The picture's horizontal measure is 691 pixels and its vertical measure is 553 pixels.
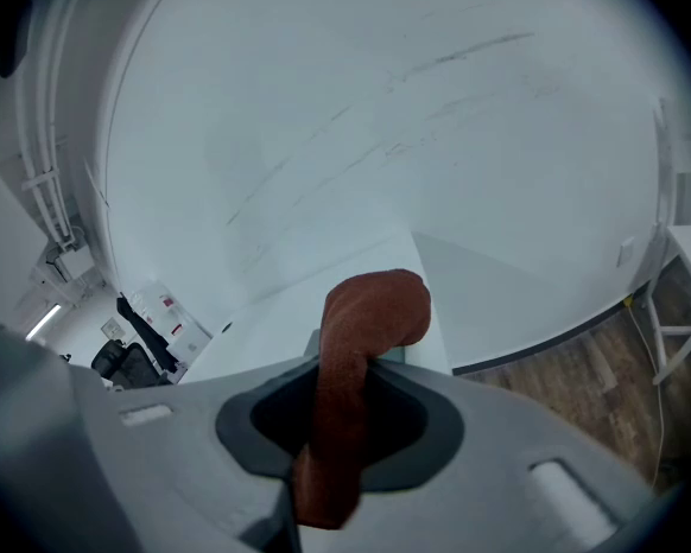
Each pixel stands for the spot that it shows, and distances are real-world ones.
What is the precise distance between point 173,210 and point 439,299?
44.12 inches

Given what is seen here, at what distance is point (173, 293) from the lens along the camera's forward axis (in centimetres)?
103.8

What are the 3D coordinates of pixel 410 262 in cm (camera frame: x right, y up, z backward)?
(11.9, 2.5, -32.1)

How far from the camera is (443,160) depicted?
1.072 feet

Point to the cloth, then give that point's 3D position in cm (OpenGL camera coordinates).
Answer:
(352, 363), at (0.4, -4.8, -9.4)

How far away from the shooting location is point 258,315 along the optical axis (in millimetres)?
579

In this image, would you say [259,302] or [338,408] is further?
[259,302]

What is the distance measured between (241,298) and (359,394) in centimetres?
84.7

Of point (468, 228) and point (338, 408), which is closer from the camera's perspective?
point (338, 408)

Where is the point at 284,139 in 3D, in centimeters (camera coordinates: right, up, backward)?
(-15.1, 34.5, -37.0)

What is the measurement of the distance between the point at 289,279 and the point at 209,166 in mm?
479

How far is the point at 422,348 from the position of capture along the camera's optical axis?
0.573ft

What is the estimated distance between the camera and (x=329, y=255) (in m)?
0.53

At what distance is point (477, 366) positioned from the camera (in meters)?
0.68

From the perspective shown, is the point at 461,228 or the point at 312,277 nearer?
the point at 461,228

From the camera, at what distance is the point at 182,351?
1036 millimetres

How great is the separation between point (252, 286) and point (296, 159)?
1.743ft

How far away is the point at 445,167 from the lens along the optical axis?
33.4 cm
